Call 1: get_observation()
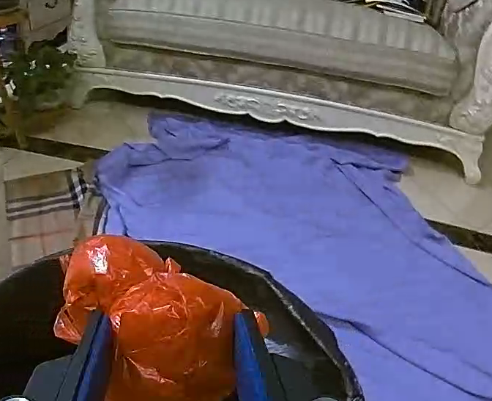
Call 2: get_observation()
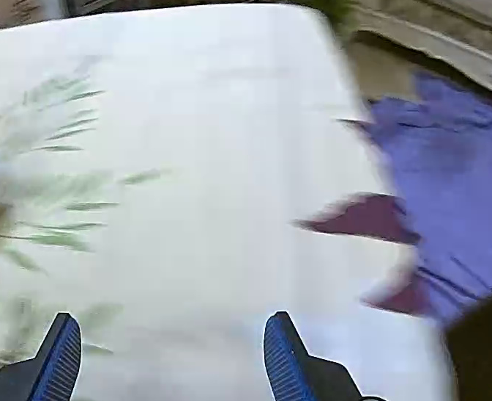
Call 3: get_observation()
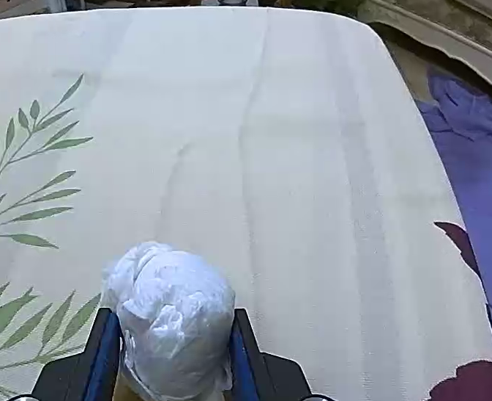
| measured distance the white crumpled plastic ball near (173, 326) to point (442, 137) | 1.26 m |
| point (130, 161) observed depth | 0.18 m |
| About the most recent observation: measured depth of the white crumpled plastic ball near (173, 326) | 0.10 m |
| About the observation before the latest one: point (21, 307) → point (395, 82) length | 1.53 m |
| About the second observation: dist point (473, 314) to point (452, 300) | 0.71 m |
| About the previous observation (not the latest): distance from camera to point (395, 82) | 1.48 m |
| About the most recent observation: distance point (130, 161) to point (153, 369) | 0.10 m |
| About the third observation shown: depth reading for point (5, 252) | 0.15 m |
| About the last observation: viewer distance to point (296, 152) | 0.19 m |
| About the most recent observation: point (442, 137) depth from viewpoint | 1.20 m |
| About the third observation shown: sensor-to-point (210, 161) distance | 0.18 m |
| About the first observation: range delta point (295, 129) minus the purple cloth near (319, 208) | 0.36 m |
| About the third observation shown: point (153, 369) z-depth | 0.10 m |
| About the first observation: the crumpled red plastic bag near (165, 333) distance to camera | 0.11 m |
